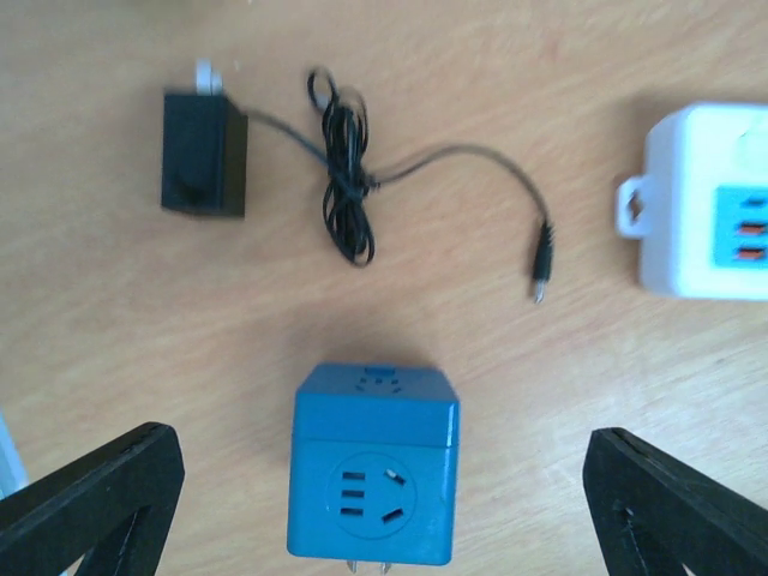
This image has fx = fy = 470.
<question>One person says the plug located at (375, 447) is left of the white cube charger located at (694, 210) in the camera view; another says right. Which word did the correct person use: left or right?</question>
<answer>Left</answer>
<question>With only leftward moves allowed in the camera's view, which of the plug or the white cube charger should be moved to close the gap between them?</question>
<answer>The white cube charger</answer>
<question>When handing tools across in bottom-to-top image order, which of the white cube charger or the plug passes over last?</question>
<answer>The white cube charger</answer>
